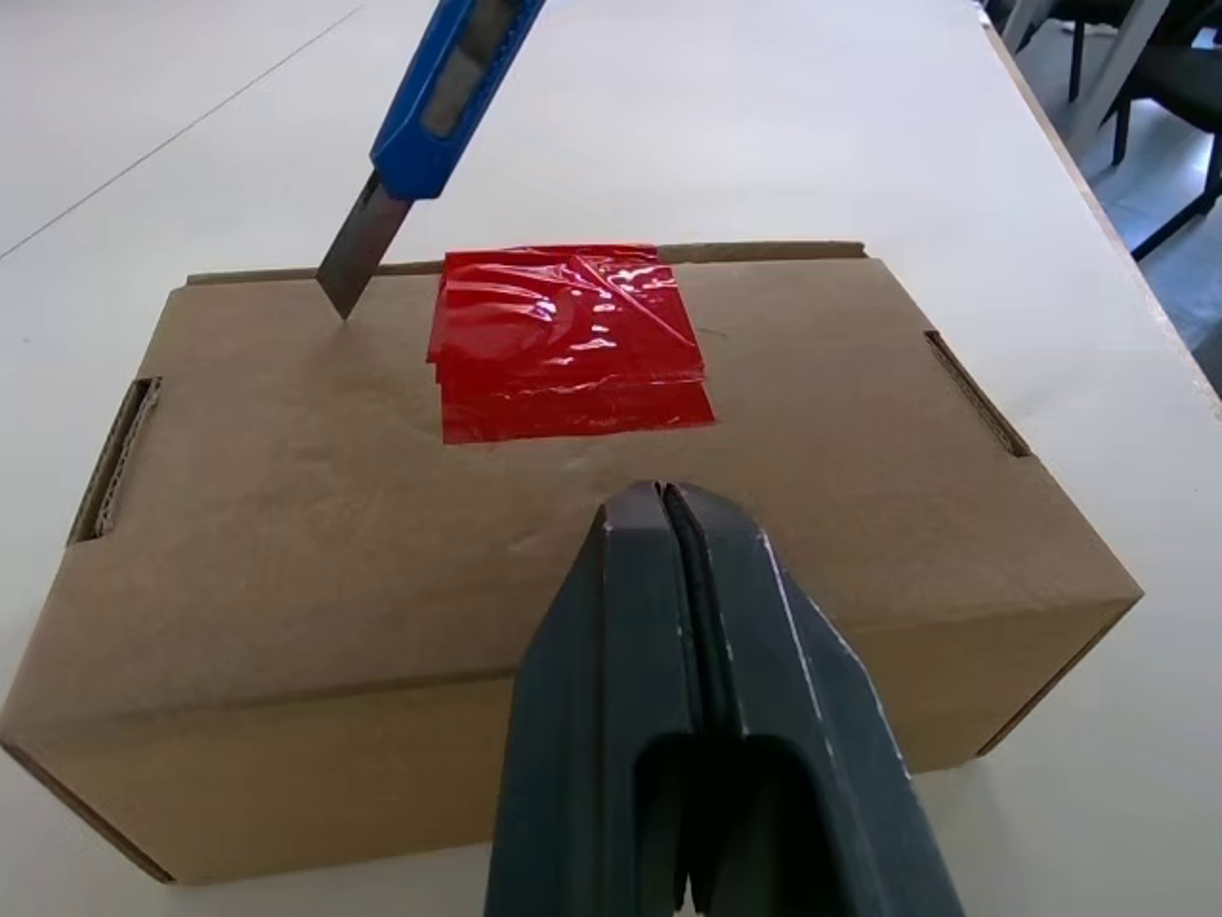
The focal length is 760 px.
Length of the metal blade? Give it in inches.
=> My estimate is 0.9 inches.
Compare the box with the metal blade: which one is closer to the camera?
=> The box is closer.
